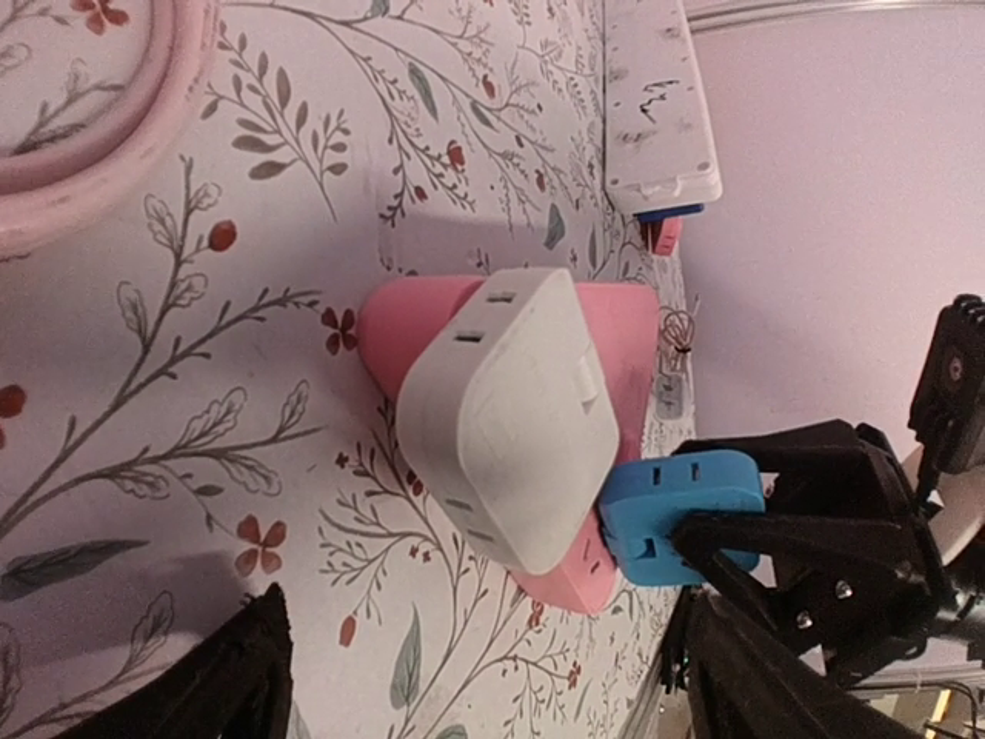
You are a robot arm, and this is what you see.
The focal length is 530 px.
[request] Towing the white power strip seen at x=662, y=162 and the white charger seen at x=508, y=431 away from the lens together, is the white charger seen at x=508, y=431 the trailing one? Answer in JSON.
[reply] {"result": "yes"}
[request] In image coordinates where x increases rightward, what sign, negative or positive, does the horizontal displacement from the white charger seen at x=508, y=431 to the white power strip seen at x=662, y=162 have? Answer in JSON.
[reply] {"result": "positive"}
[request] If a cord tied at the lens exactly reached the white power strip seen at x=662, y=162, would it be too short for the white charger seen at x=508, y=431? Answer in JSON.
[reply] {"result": "no"}
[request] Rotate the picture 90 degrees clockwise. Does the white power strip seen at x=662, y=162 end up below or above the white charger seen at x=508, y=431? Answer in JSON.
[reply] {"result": "below"}
